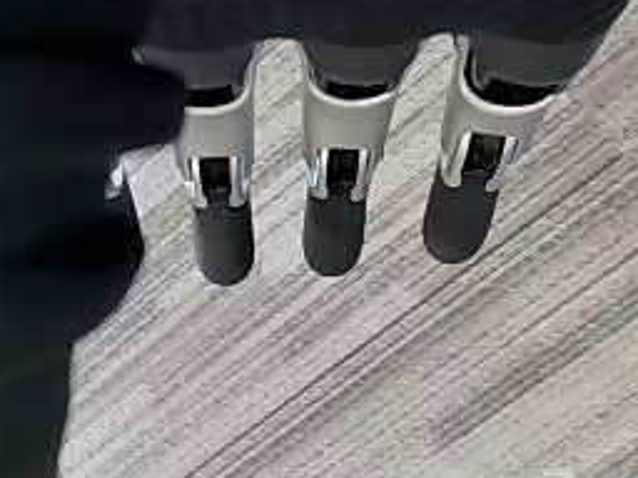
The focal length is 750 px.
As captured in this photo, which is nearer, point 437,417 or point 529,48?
point 529,48

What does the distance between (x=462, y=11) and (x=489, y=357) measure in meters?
0.559

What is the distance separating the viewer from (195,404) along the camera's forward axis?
69.3cm

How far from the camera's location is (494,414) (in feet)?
2.005

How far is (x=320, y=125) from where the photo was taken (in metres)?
0.167

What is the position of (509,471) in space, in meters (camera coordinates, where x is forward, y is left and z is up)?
(0.600, -0.155, -0.189)

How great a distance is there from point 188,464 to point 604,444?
1.188 ft

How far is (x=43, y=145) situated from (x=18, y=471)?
0.086 ft

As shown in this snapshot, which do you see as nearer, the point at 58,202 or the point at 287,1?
the point at 58,202

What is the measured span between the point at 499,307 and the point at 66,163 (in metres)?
0.598

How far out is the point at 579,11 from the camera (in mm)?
93

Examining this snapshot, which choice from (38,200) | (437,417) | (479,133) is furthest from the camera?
(437,417)

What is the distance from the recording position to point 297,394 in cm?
66.3

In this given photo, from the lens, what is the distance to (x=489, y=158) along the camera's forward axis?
0.543ft

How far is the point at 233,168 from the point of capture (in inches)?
6.59

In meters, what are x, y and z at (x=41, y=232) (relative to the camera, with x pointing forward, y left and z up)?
(0.055, 0.020, 0.000)

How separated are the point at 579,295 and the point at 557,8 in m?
0.552

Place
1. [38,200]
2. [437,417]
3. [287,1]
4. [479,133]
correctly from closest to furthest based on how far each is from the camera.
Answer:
[38,200] < [287,1] < [479,133] < [437,417]

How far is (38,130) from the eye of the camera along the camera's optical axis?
0.051m

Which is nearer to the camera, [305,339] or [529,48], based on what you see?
[529,48]

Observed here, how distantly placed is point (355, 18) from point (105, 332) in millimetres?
698

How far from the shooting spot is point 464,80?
145mm

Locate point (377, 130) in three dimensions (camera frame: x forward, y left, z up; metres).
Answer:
(0.166, -0.013, 0.023)
